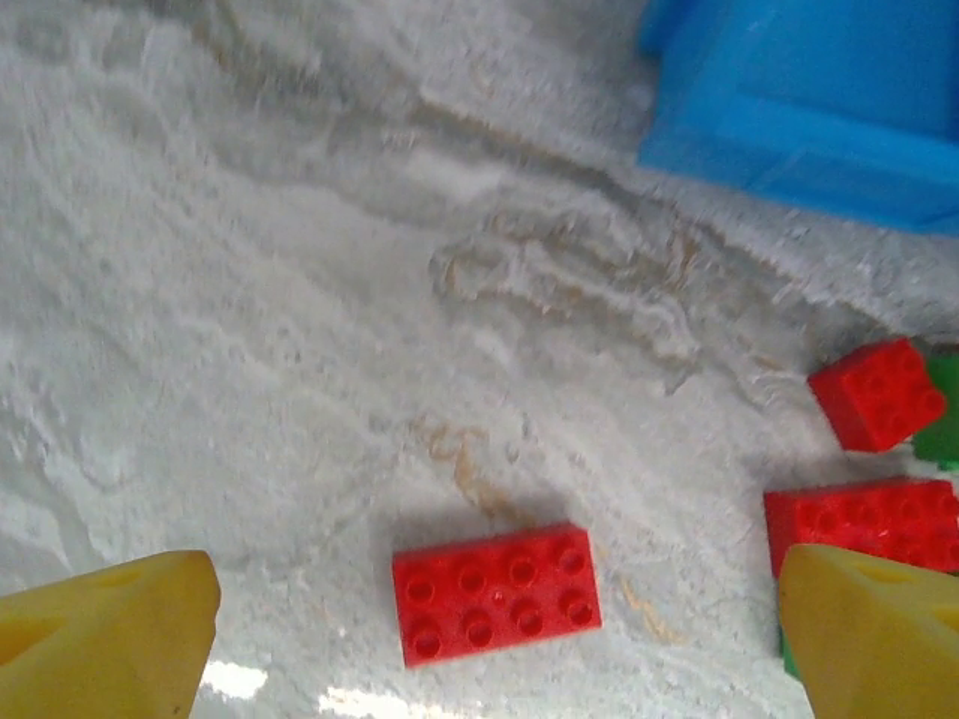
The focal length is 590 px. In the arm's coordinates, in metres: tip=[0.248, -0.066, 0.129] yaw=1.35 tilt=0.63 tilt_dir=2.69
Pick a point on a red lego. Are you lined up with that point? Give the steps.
Red lego: at (495, 592)
Where the gripper would land, going straight down: (442, 513)
Gap right in the image ≈ 0.016 m
Gap up in the image ≈ -0.023 m
Image right, in the arm's axes = (cos(yaw), sin(yaw)) = (cos(1.35), sin(1.35)) = (0.219, 0.976)
Image up, in the arm's axes = (-sin(yaw), cos(yaw)) = (-0.976, 0.219)
Move = gap right * image right + gap up * image up = 0.016 * (0.219, 0.976) + (-0.023) * (-0.976, 0.219) = (0.026, 0.011) m
Target = tip + move = (0.248, -0.066) + (0.026, 0.011) = (0.274, -0.055) m
Length of the move = sqrt(0.026^2 + 0.011^2) = 0.028 m
Lined up (within 0.02 m)? 0.028 >= 0.02, so no
